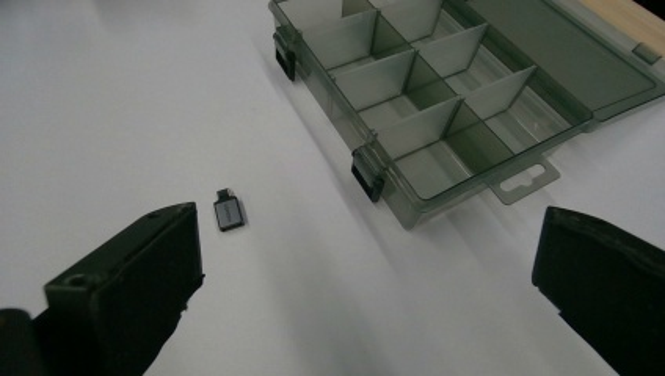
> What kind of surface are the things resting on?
They are resting on a smooth, plain white surface.
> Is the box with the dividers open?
Yes, the divided box is open.
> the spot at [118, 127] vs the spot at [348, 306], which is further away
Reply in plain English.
Measured from the camera, the farther of the spot at [118, 127] and the spot at [348, 306] is the spot at [118, 127].
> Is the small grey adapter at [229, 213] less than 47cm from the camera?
yep
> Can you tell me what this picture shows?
It shows a small dark adapter-like object and an open, see-through grey-green compartment box on a white surface, with two black gripper fingers at the lower edges.
